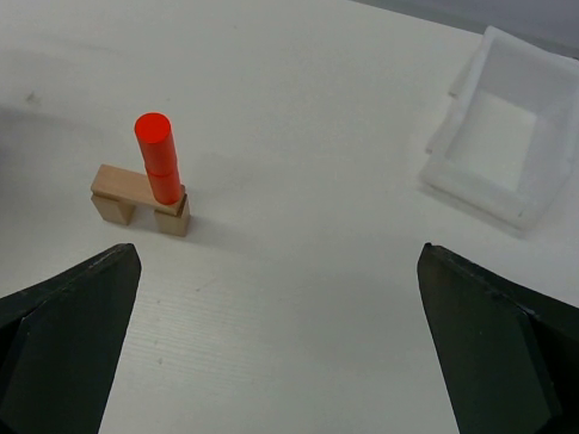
distance camera to the spot at column 318, row 136:
50.9 centimeters
the white rectangular tray near column 512, row 132 depth:
54.4 centimeters
the spot at column 22, row 382 observed depth:
8.5 centimeters
